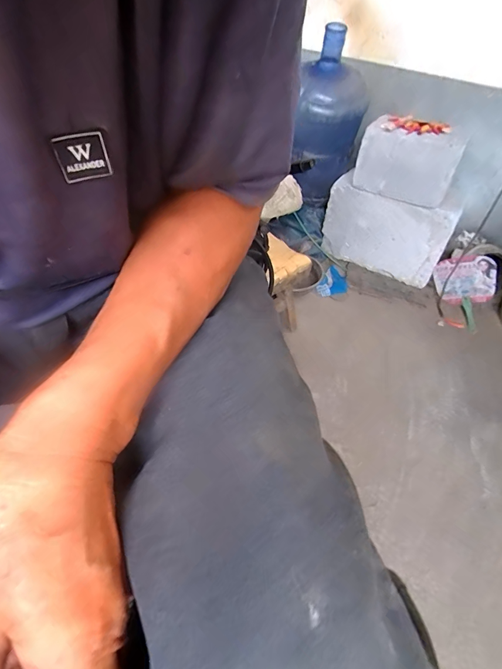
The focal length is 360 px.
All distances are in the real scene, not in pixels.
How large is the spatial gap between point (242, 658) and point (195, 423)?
0.092 meters

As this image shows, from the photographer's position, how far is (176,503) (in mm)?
156

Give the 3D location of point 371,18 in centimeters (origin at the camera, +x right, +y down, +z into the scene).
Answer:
(31.2, -81.8, 91.9)

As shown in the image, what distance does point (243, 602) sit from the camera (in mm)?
127

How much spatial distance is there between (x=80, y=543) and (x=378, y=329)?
2.996ft

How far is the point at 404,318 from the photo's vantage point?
0.997 metres

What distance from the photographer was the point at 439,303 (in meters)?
1.019

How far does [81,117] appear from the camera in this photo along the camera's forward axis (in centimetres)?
14.8

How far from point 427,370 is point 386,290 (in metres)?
0.298

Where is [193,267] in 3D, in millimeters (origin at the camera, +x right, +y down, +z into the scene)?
(-36, -42, 219)

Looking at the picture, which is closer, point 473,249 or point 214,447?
point 214,447

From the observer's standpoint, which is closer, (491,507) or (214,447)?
(214,447)

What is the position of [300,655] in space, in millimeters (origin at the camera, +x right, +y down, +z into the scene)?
(16, 105, 117)

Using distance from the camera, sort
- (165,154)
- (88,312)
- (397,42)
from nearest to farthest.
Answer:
(165,154) → (88,312) → (397,42)

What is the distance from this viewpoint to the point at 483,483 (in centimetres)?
66.3

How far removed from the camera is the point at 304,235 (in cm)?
112.9

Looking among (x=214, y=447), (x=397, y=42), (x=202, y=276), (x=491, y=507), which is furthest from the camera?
(x=397, y=42)

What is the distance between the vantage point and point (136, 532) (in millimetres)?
159

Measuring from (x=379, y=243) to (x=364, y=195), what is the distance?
0.146 meters

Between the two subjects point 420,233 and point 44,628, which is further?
point 420,233

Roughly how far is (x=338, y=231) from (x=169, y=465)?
1042 millimetres

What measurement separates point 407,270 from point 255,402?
997mm

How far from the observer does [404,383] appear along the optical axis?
0.822 meters
